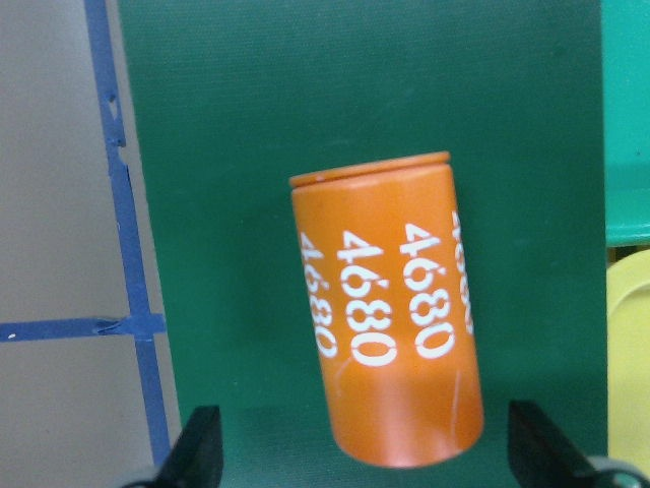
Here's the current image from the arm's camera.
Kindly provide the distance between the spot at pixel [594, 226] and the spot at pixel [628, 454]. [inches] about 6.1 inches
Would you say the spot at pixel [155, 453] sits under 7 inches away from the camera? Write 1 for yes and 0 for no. 0
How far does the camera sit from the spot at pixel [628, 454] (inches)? about 9.4 inches
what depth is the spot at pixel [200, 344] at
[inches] about 6.4 inches
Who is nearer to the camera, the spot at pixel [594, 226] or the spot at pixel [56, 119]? the spot at pixel [594, 226]
